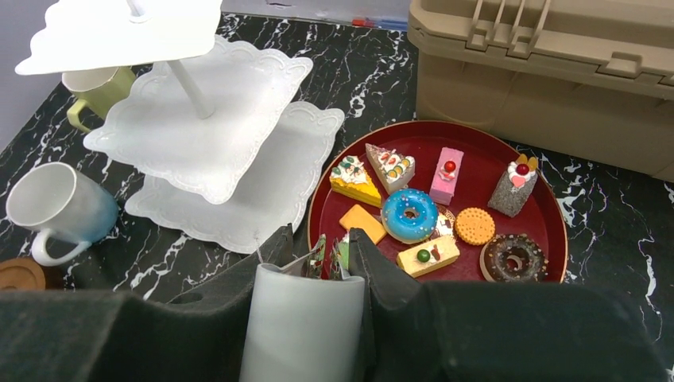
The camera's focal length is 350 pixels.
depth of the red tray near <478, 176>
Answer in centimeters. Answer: 46.0 cm
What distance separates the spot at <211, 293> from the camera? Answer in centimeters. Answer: 7.6 cm
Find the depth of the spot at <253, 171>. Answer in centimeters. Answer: 50.2 cm
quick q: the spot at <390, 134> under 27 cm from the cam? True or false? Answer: false
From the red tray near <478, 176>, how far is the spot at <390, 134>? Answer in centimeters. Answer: 13.2 cm
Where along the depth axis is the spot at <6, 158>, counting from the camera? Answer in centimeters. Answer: 56.7 cm
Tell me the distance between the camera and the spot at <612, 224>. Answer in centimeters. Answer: 41.6 cm
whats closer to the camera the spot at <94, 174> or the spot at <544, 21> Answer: the spot at <544, 21>
